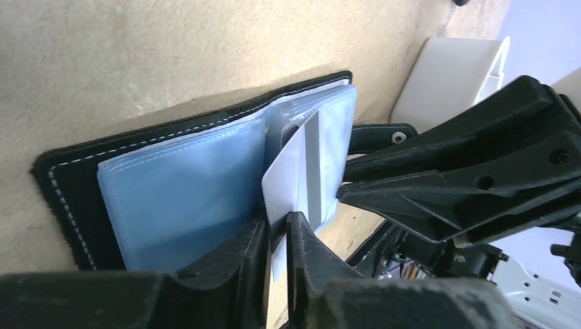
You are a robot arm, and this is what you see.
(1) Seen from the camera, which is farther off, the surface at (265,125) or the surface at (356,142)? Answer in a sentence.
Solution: The surface at (356,142) is more distant.
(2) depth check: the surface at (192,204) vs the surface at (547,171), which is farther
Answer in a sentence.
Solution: That would be the surface at (547,171).
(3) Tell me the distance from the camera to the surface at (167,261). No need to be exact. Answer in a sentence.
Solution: I'd estimate 112 millimeters.
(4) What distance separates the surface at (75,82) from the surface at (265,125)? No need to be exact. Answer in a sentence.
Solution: That's roughly 69 millimeters.
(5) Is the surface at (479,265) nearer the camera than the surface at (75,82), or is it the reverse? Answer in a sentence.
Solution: The nearer one is the surface at (75,82).
